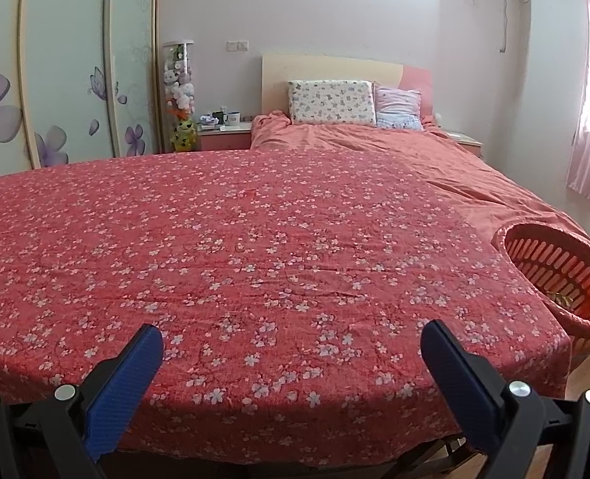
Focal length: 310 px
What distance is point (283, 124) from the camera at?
213.6cm.
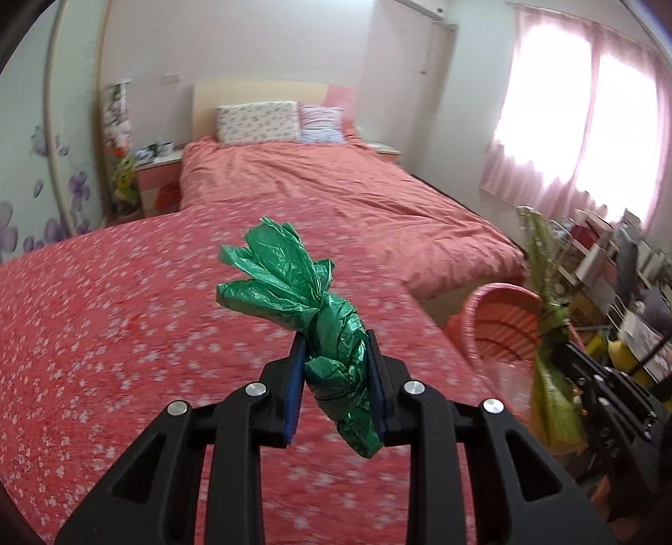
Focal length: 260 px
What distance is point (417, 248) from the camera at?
88.8cm.
